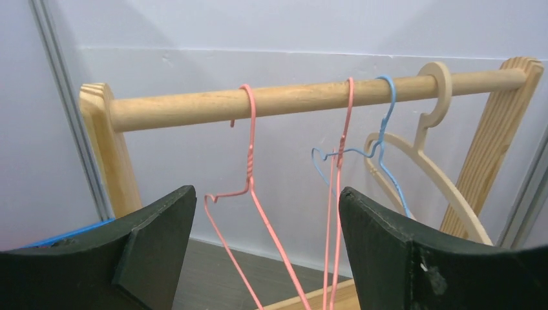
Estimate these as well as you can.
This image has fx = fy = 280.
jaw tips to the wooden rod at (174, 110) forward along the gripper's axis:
10.2 centimeters.
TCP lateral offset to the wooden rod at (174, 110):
Left 7.9 centimeters.
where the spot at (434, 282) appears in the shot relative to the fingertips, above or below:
Below.
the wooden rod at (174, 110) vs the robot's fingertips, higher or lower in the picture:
Higher.
